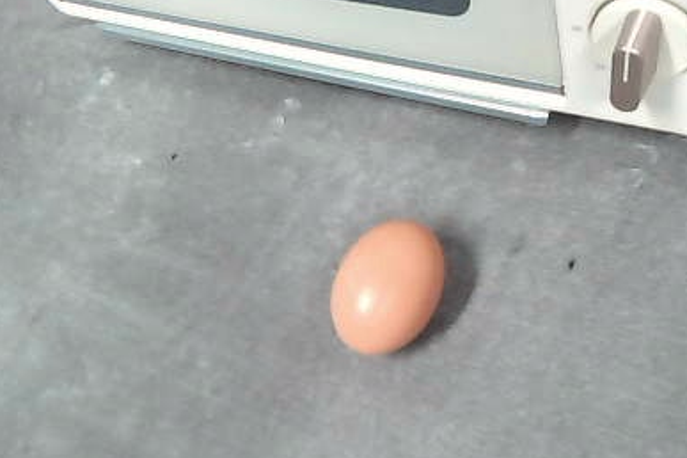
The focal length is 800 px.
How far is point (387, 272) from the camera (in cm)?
31.6
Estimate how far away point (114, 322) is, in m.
0.393
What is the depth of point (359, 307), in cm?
31.8
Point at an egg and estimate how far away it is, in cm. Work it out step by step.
Position in the image: (387, 288)
Edges: (356, 350), (419, 223)
Span in the image = √((419 - 356)² + (350 - 223)²) = 142 px
Real span ≈ 5.8 cm
Depth = focal length · real span / span in the image = 800 · 5.8 / 142 = 32.7 cm
